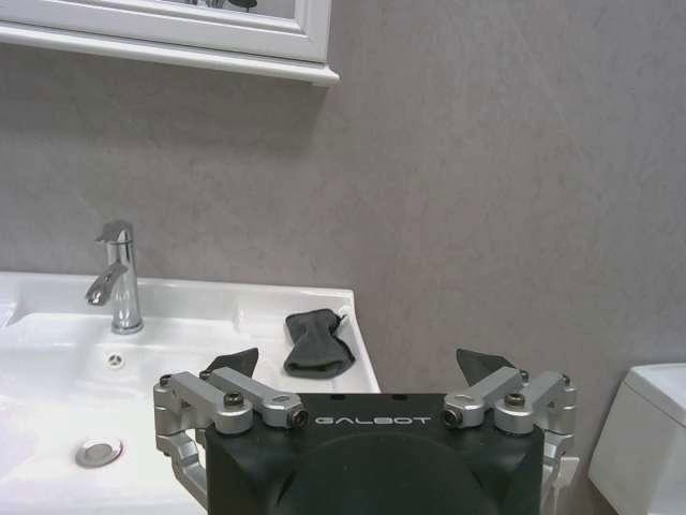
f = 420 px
- What's the distance to the surface at (120, 67) from the camera position, in centimetres? A rough figure will do.
- That's 65 centimetres.
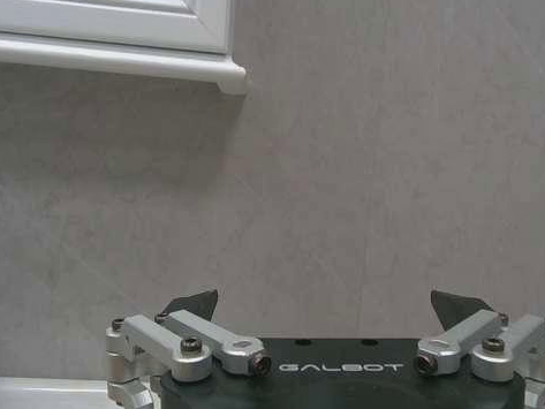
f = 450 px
- What's the distance to the surface at (242, 250) from the camera position, in centimetres? A rough figure will do.
- That's 56 centimetres.
